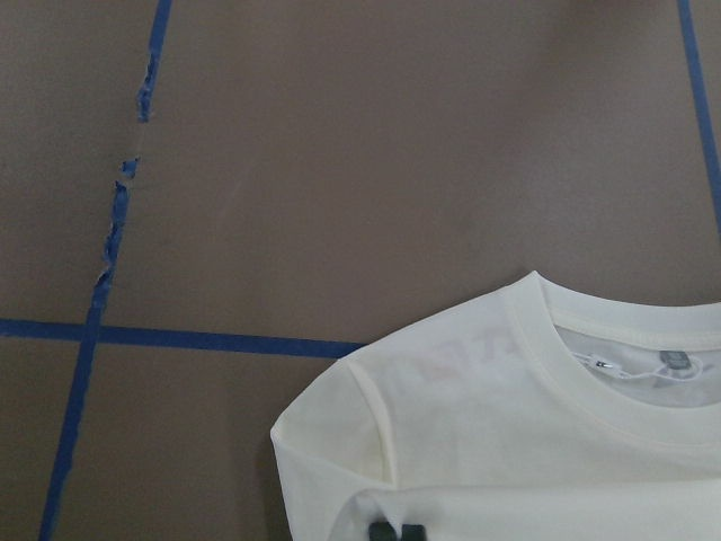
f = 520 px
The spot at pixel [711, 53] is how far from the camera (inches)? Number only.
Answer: 13.6
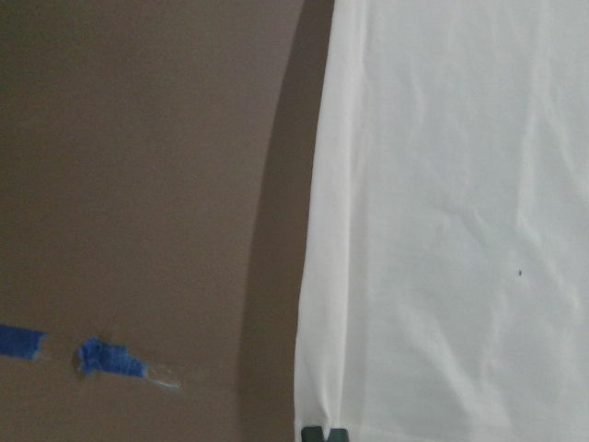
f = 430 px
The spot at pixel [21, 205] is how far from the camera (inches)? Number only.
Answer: 6.2
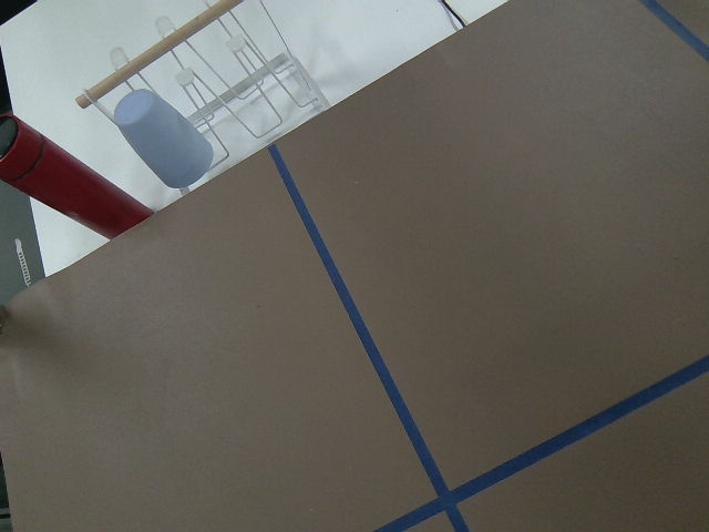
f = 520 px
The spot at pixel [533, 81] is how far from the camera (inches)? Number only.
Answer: 20.2
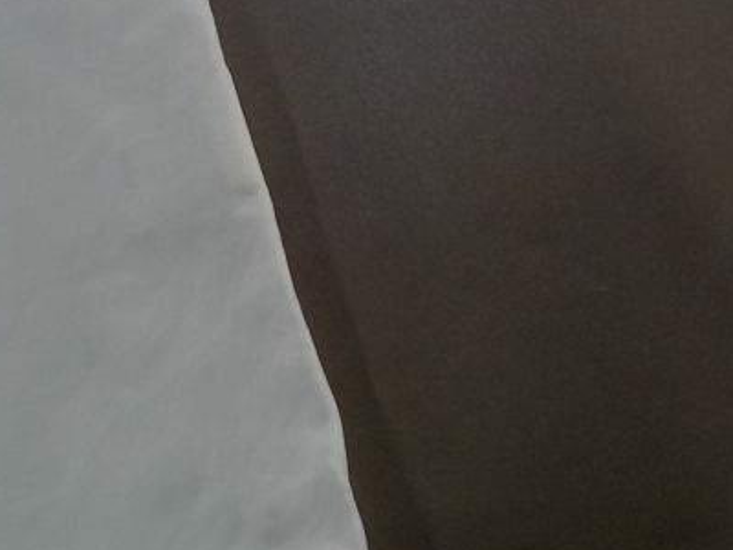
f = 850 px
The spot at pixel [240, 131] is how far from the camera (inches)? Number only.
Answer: 7.7
